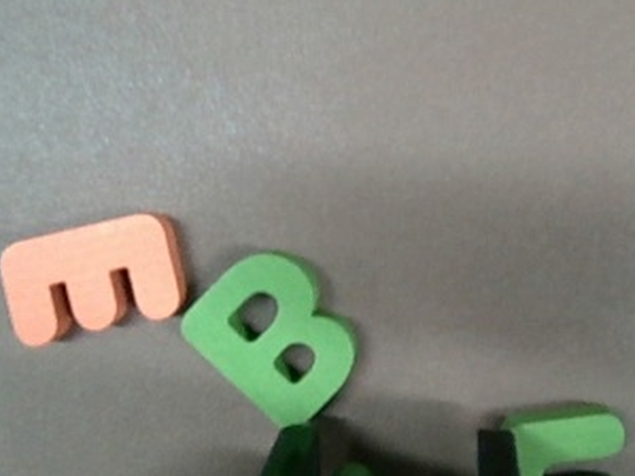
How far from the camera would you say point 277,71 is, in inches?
Approximately 6.5 in.

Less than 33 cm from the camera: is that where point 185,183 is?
yes

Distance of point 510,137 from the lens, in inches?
Roughly 6.4 in.

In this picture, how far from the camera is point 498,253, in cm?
It's 16.4 cm away.

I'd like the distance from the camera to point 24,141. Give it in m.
0.171 m or so.

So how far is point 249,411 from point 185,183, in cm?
I'd say 4.7 cm.

